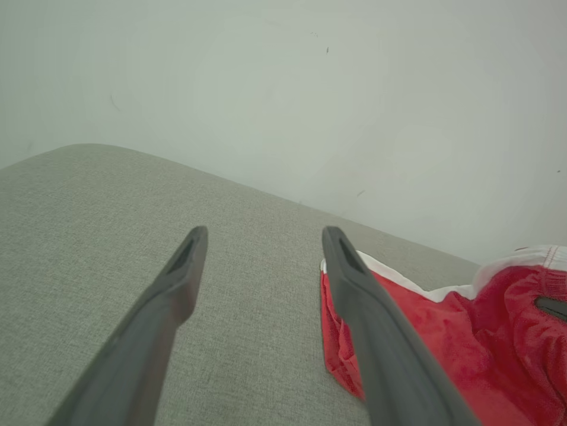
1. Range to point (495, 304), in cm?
27.4 cm.
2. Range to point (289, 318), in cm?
24.7 cm.
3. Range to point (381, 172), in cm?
61.8 cm.
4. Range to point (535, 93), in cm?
54.9 cm.
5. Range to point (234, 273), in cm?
26.9 cm.
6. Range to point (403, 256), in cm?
41.6 cm.
